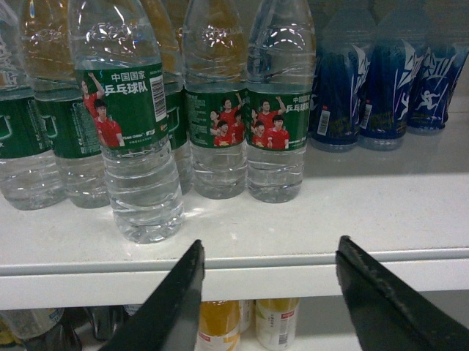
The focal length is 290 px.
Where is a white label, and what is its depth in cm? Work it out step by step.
Position in the image: (275, 327)
Opposite edges: (256, 325), (295, 328)
Size in pixels = sqrt((295 - 256)**2 + (328 - 325)**2) = 39 px
Real size ~ 6.3 cm
Depth = focal length * real size / size in pixels = 290 * 6.3 / 39 = 46.8 cm
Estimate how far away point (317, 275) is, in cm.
24.9
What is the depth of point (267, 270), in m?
0.246
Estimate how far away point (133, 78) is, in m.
0.195
